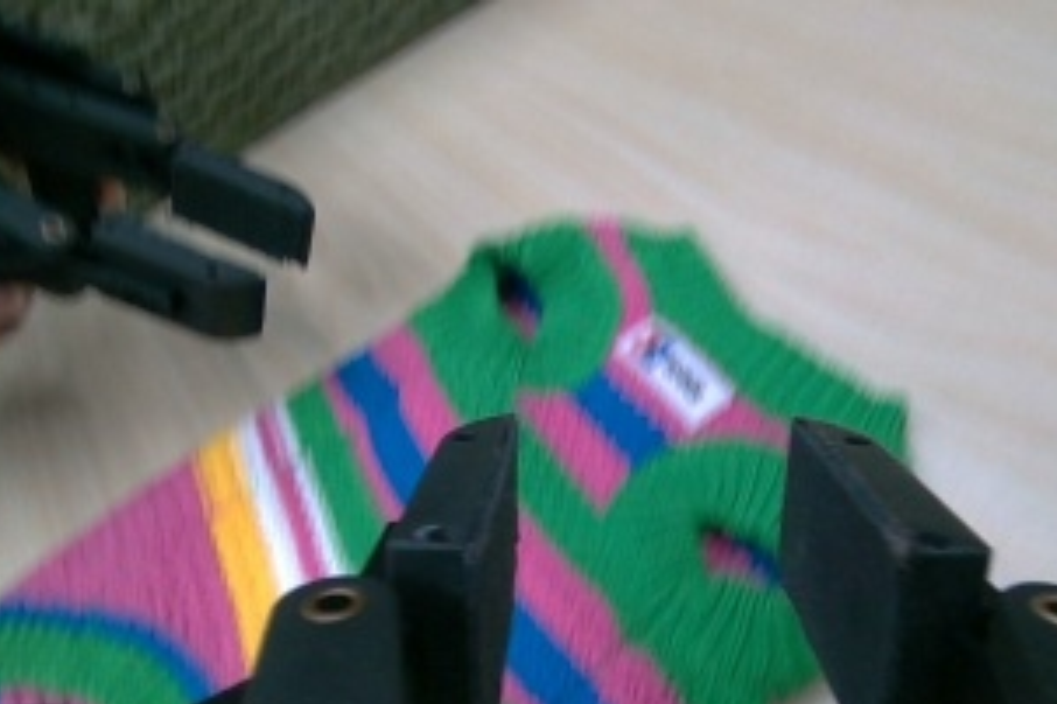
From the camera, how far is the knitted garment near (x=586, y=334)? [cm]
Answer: About 22.4cm.
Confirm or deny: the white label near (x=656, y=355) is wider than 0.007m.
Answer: yes
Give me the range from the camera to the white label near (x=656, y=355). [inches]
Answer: 8.4in or so.
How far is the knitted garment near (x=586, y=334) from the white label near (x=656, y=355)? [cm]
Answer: Estimated: 2.3cm.
